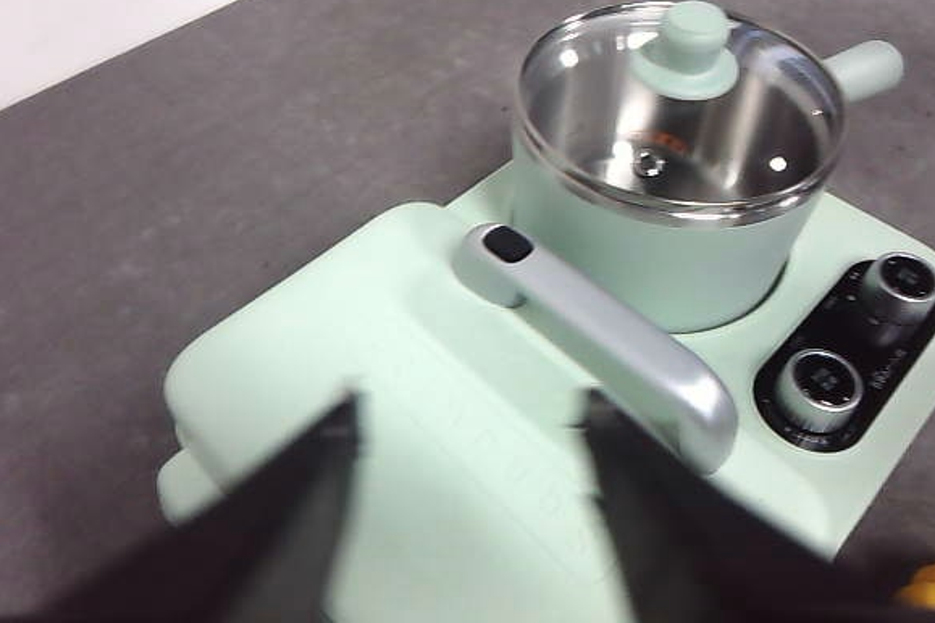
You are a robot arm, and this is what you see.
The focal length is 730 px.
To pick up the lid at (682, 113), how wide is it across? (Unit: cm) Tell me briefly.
Close to 10.3 cm.
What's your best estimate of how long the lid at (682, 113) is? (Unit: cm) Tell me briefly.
15.1 cm end to end.
